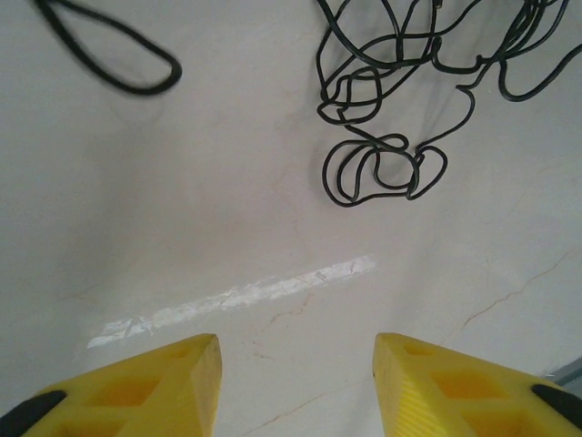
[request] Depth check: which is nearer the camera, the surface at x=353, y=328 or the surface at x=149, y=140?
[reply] The surface at x=149, y=140.
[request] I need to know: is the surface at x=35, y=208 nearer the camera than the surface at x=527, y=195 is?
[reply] Yes.
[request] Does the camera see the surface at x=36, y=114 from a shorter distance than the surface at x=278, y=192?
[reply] Yes.
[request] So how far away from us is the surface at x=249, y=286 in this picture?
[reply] 15.1 cm.
